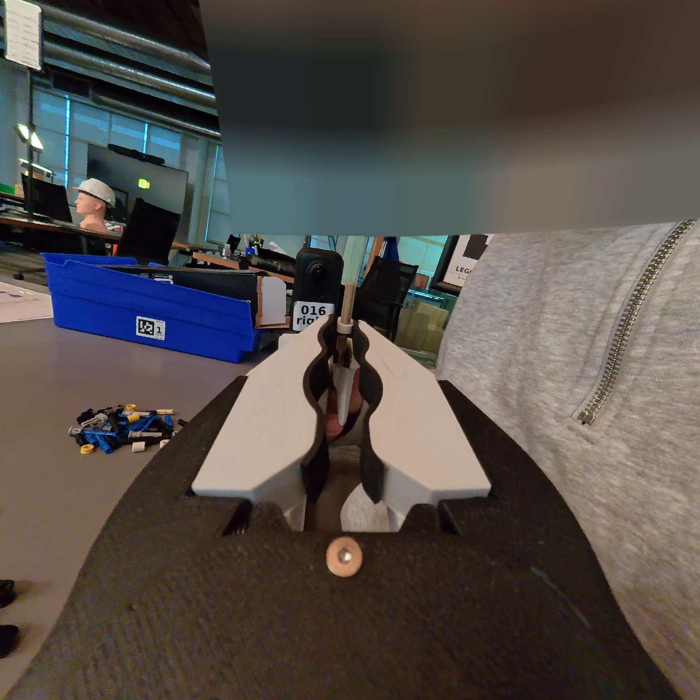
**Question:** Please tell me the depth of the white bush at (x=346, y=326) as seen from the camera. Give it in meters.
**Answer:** About 0.141 m

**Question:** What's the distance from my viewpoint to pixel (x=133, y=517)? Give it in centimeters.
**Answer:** About 5.9 cm

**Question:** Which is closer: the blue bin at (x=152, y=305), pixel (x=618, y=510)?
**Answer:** Pixel (x=618, y=510)

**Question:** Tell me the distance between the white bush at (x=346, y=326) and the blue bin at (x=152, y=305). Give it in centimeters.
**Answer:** About 41.4 cm

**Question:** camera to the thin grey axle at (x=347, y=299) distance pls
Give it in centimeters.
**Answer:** About 14.1 cm

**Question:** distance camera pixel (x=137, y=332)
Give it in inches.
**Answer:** About 17.8 in

